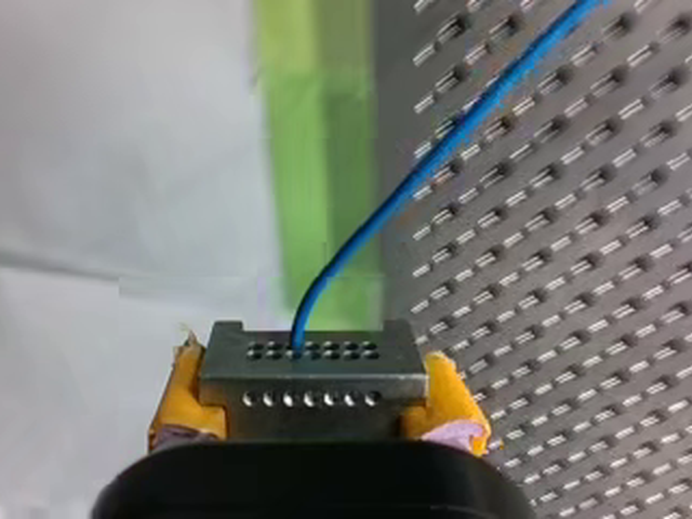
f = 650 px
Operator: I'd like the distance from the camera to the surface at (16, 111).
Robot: 32.8 cm.
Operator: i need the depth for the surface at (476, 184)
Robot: 29.0 cm.
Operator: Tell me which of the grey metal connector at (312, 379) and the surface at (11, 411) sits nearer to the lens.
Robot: The grey metal connector at (312, 379).
